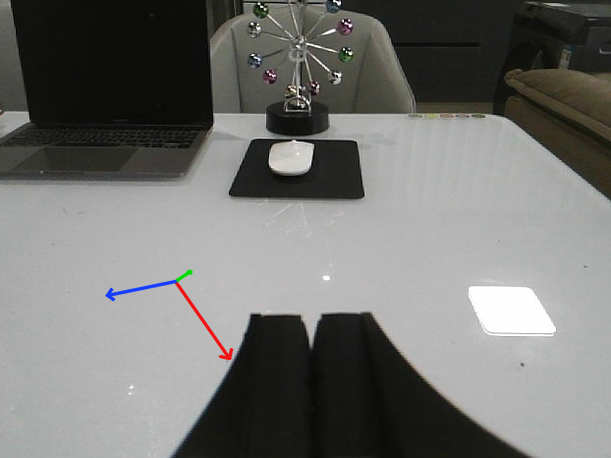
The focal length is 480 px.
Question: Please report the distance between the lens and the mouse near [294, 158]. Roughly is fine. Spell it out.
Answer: Twenty-five inches

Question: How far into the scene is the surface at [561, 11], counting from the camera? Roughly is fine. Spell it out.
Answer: Sixty-eight inches

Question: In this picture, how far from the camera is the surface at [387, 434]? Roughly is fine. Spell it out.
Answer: Three inches

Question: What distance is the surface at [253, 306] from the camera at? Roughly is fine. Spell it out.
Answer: Sixteen inches

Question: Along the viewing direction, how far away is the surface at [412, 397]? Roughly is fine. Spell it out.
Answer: Three inches

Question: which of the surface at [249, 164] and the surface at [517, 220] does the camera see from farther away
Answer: The surface at [249, 164]

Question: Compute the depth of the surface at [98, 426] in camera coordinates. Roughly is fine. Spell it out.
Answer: Twelve inches

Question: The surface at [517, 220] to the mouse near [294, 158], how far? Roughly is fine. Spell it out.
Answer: Eleven inches

